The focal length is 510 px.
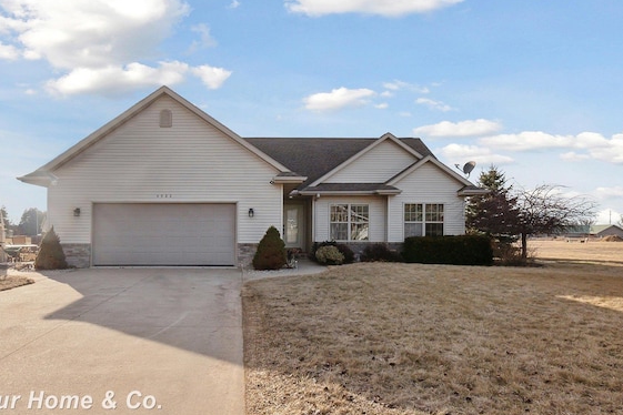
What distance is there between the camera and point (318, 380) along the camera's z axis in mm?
6088

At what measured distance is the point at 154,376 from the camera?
6415mm

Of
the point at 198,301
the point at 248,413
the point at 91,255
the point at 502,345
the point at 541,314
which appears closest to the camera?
the point at 248,413

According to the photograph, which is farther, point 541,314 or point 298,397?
point 541,314

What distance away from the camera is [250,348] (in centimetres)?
766

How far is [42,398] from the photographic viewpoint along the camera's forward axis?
5677 mm

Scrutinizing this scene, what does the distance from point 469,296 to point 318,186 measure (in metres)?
10.9

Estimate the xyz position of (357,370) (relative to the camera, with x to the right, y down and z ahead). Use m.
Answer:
(0.56, 2.01, 6.39)

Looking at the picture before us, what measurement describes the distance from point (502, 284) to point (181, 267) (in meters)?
10.4

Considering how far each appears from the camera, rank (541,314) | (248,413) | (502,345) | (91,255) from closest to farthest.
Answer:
(248,413)
(502,345)
(541,314)
(91,255)

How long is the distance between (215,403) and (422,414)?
86.6 inches

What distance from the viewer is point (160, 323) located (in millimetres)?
9249

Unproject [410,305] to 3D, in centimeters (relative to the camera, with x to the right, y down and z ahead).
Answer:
(198, 197, 1040)

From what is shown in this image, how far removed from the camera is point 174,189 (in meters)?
18.0

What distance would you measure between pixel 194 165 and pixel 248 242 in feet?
10.8

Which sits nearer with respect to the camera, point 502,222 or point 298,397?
point 298,397

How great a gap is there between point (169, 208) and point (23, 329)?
959cm

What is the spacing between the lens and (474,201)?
83.7 ft

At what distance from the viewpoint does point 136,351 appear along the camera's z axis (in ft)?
24.6

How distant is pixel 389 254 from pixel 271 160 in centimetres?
620

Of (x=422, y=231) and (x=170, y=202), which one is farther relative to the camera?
(x=422, y=231)

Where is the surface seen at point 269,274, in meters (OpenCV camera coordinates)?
(-1.33, 2.12, 16.23)

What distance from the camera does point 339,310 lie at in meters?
10.0
